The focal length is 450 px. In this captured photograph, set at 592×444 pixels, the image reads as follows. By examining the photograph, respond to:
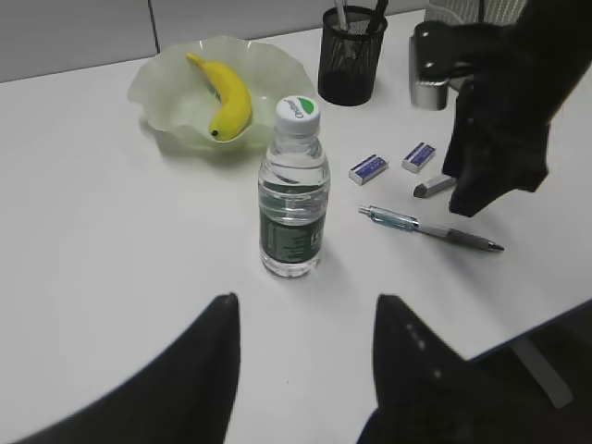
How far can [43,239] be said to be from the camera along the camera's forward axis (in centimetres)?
44.1

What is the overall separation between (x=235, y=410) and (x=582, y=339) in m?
1.130

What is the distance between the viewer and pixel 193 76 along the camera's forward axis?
0.605 meters

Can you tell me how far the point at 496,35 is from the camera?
1.027 ft

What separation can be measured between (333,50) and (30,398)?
476 millimetres

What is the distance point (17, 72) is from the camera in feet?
2.037

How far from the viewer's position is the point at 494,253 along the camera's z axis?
45.3 cm

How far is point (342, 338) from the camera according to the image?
15.15 inches

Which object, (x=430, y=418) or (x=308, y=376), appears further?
(x=308, y=376)

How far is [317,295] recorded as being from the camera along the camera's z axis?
0.411 meters

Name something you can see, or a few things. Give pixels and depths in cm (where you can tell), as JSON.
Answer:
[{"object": "water bottle", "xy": [292, 191]}, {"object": "pen holder", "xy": [352, 54], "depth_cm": 56.4}, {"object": "plate", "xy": [157, 89], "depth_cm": 56.7}, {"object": "banana", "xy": [228, 93], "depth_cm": 56.1}]

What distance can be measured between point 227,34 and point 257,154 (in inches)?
10.78

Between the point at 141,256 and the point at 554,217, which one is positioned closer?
the point at 141,256

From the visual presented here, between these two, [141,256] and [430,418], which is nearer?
[430,418]

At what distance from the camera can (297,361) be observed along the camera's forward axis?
369mm

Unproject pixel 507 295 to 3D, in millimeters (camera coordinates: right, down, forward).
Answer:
(194, 83, 421)

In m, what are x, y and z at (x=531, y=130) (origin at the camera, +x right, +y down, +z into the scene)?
(0.162, -0.051, 0.316)

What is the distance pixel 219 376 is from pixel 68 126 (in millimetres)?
548
